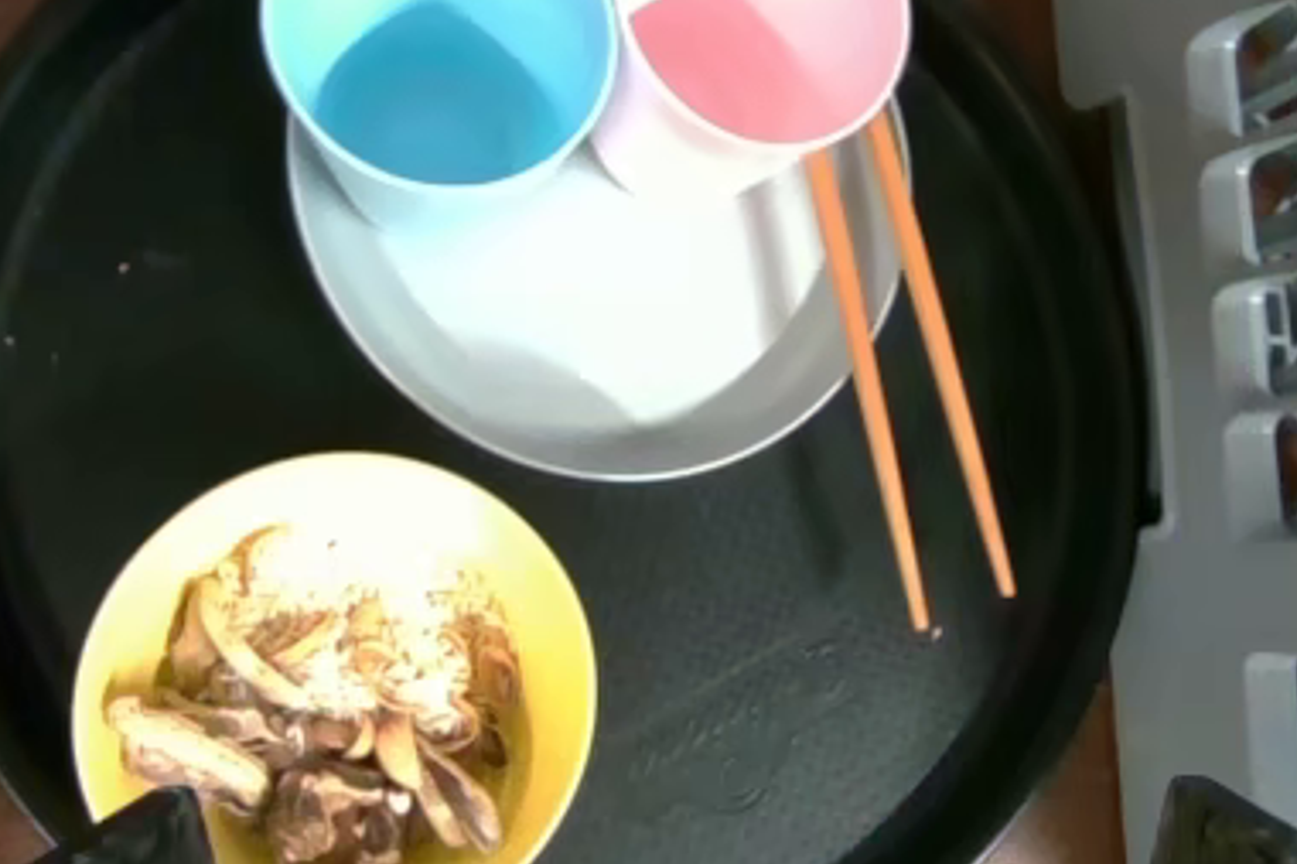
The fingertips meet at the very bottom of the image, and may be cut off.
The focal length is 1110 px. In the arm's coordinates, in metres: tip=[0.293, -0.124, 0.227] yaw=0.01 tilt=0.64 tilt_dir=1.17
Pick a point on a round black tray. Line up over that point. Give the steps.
Round black tray: pixel (124, 360)
Spot straight below the gripper: (465, 663)
Gap right in the picture ≈ -0.094 m
Gap up in the picture ≈ 0.082 m
Picture right, in the arm's axes = (cos(yaw), sin(yaw)) = (cos(0.01), sin(0.01)) = (1.000, 0.010)
Picture up, in the arm's axes = (-sin(yaw), cos(yaw)) = (-0.010, 1.000)
Move = gap right × picture right + gap up × picture up = -0.094 × (1.000, 0.010) + 0.082 × (-0.010, 1.000) = (-0.095, 0.081) m
New position = tip + move = (0.293, -0.124) + (-0.095, 0.081) = (0.198, -0.043) m
Distance to move = √((-0.095)² + 0.081²) = 0.125 m
Lined up to begin with (within 0.02 m)? 0.125 ≥ 0.02, so no
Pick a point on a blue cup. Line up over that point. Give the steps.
Blue cup: pixel (435, 8)
Spot straight below the gripper: (465, 663)
Gap right in the picture ≈ -0.016 m
Gap up in the picture ≈ 0.166 m
Picture right, in the arm's axes = (cos(yaw), sin(yaw)) = (cos(0.01), sin(0.01)) = (1.000, 0.010)
Picture up, in the arm's axes = (-sin(yaw), cos(yaw)) = (-0.010, 1.000)
Move = gap right × picture right + gap up × picture up = -0.016 × (1.000, 0.010) + 0.166 × (-0.010, 1.000) = (-0.018, 0.166) m
New position = tip + move = (0.293, -0.124) + (-0.018, 0.166) = (0.275, 0.042) m
Distance to move = √((-0.018)² + 0.166²) = 0.167 m
Lined up to begin with (within 0.02 m)? 0.167 ≥ 0.02, so no
